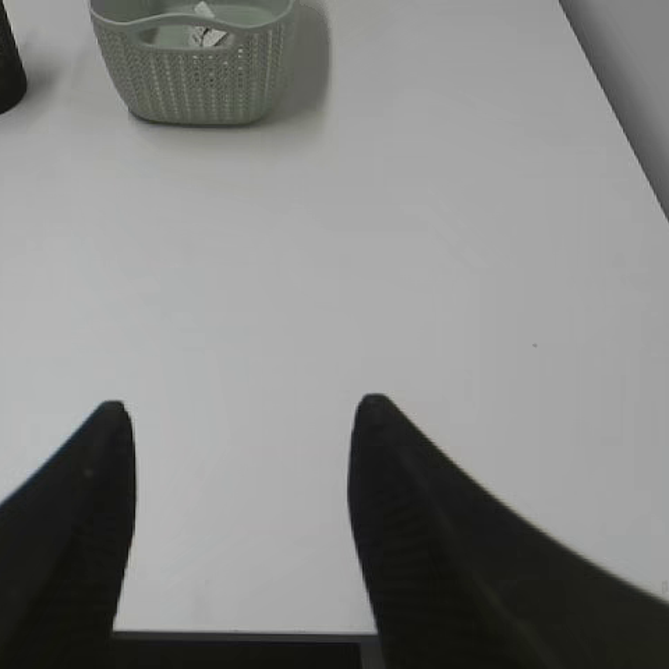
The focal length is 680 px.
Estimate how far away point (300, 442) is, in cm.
36.2
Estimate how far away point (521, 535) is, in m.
0.08
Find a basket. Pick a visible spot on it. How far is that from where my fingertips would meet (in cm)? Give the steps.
Where the fingertips would meet: at (246, 452), depth ≈ 12.1 cm
Basket: at (170, 80), depth ≈ 48.8 cm
Ahead = object depth − fingertip depth = 48.8 − 12.1 = 36.7 cm
Right of the fingertips ≈ -5.7 cm
Down from the fingertips ≈ -18.8 cm
Distance = √(ahead² + right² + down²) = √(36.7² + (-5.7)² + (-18.8)²) = 41.6 cm
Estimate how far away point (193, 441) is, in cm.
36.5
